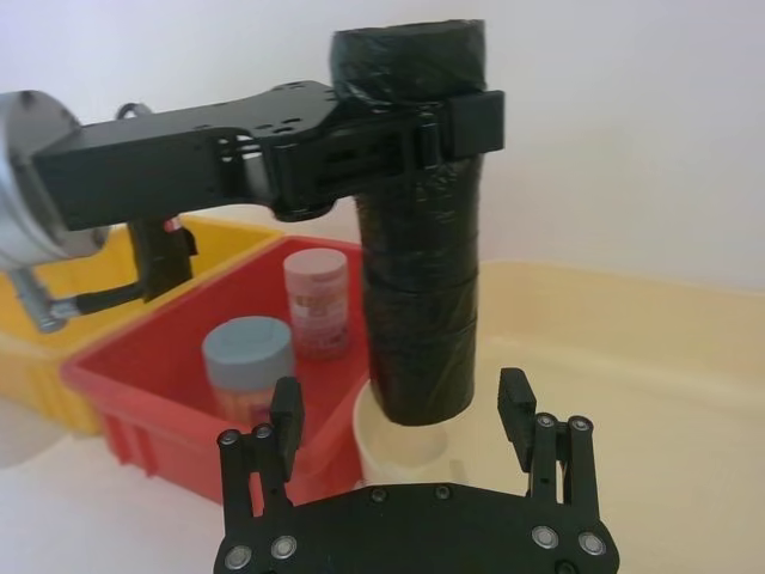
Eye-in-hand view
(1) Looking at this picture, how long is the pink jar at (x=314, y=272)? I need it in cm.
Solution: It measures roughly 8.8 cm.
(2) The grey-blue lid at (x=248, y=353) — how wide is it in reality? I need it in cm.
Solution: The grey-blue lid at (x=248, y=353): about 4.7 cm.
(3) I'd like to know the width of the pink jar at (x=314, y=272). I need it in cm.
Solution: Approximately 4.4 cm.
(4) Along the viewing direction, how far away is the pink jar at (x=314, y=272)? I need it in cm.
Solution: Depth: 34.8 cm.
